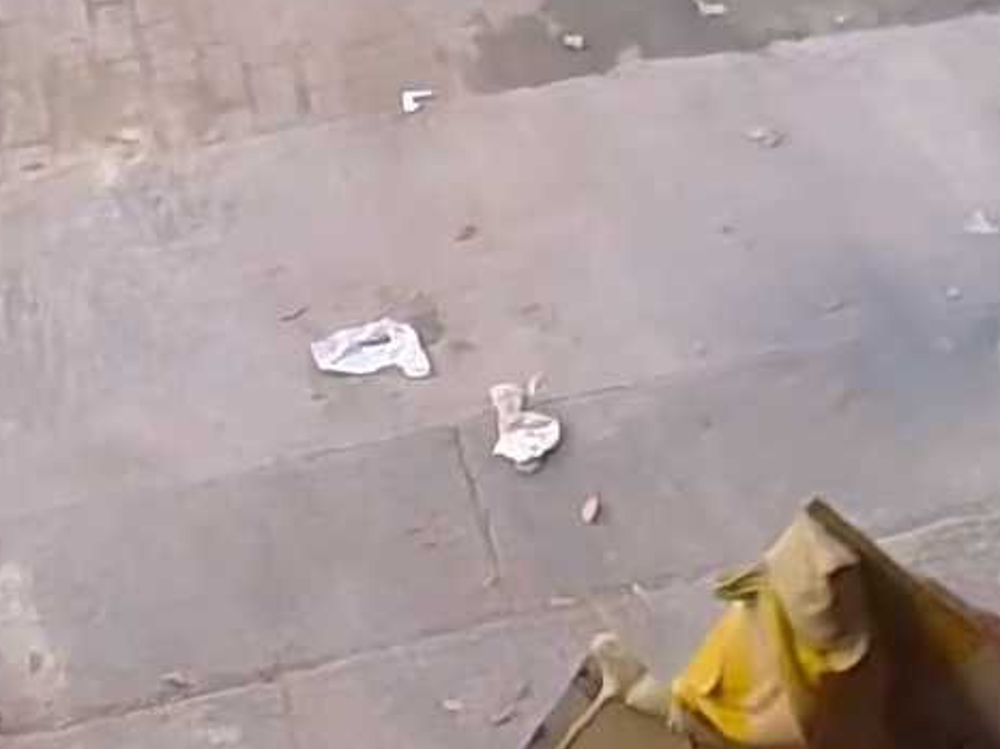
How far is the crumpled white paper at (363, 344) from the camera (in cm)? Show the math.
Edges: (309, 351), (428, 354)
Real size ≈ 18.1 cm
Apparent size = √((428 − 309)² + (354 − 351)²) = 119 px
Focal length ≈ 1310 px
Depth = focal length × real size ÷ apparent size = 1310 × 18.1 ÷ 119 = 199.3 cm
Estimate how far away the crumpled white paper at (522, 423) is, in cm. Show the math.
Edges: (524, 387), (524, 474)
Real size ≈ 12.2 cm
Apparent size = 474 − 387 = 87 px
Depth = focal length × real size ÷ apparent size = 1310 × 12.2 ÷ 87 = 183.7 cm
